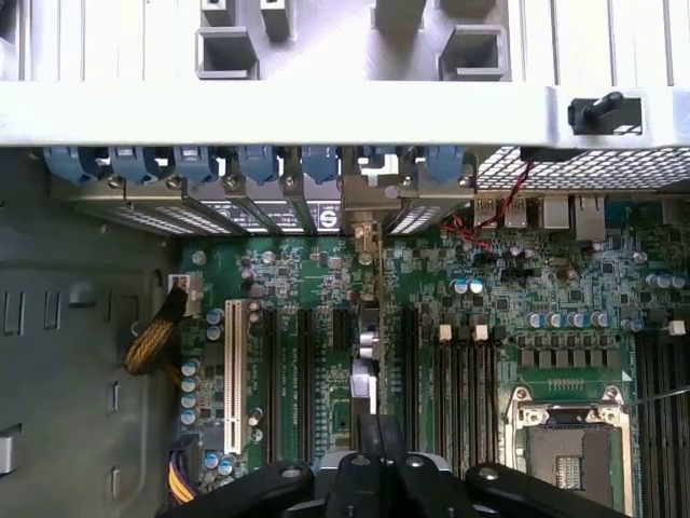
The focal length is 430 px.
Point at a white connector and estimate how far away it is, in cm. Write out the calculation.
Location: (232, 373)
Edges: (235, 453), (237, 299)
Span in pixels = √((237 - 235)² + (453 - 299)²) = 154 px
Physical span ≈ 8.7 cm
Depth = focal length · physical span / span in pixels = 430 · 8.7 / 154 = 24.3 cm
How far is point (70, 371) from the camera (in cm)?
16.1
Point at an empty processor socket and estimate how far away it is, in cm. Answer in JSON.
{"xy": [566, 441], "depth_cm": 25.1}
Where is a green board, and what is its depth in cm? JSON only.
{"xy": [291, 269], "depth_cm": 25.8}
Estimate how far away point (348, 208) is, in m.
0.151
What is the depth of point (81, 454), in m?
0.168
